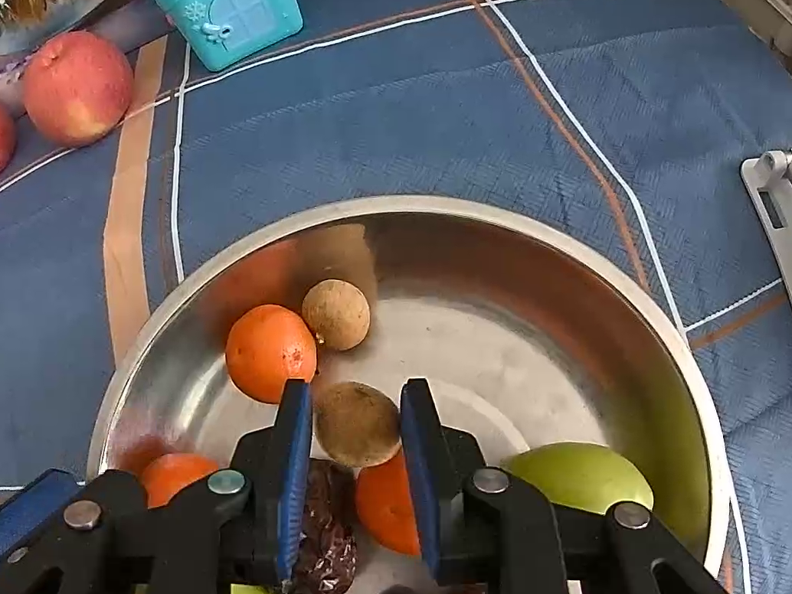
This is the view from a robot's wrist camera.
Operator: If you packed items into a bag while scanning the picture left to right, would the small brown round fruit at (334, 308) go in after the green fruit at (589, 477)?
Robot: no
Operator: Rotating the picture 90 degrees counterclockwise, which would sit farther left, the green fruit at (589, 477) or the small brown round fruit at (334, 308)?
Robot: the small brown round fruit
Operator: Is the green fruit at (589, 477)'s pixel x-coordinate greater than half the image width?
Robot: yes
